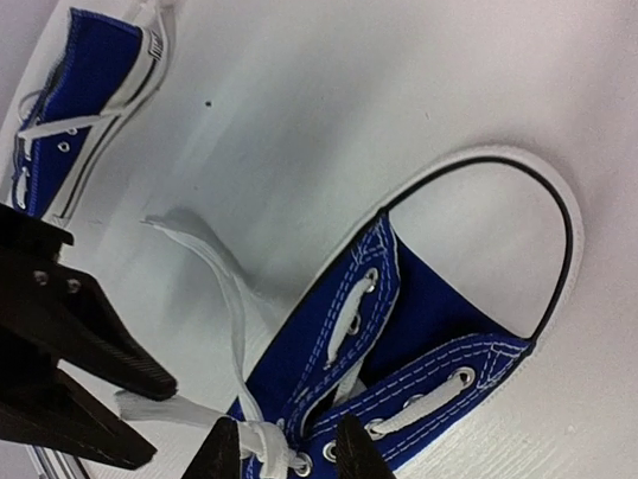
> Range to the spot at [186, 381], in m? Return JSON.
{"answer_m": 0.242}
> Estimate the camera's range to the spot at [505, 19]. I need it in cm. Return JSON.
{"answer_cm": 16.2}
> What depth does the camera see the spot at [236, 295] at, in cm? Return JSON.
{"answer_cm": 22.6}
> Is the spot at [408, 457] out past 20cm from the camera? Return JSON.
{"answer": false}
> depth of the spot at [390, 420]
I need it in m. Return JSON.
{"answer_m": 0.126}
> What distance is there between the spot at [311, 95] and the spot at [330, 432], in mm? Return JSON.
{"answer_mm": 165}
